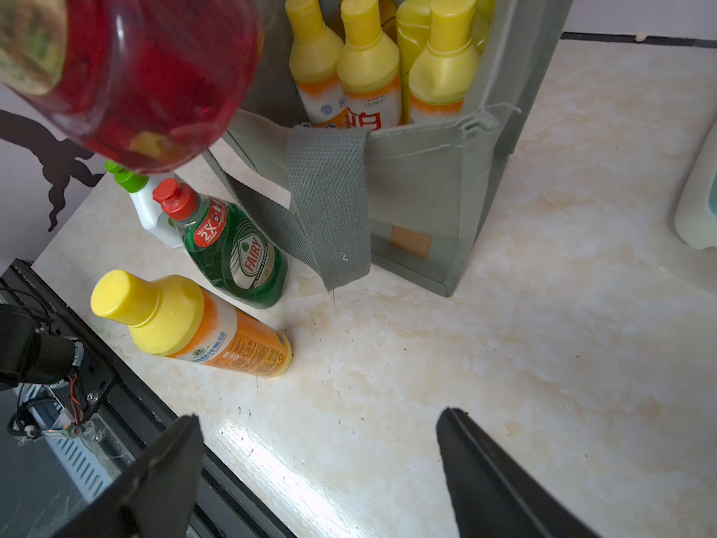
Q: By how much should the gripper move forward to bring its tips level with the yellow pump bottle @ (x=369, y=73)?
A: 22.1 cm
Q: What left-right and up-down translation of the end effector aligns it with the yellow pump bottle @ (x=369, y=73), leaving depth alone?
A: right by 3.7 cm, up by 10.4 cm
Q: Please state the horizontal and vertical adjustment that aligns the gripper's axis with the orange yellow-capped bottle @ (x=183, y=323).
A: left by 9.3 cm, down by 3.9 cm
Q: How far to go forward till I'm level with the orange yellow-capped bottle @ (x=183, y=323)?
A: 10.0 cm
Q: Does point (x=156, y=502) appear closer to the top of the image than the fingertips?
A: no
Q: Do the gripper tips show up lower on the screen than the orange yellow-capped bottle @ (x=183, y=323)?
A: yes
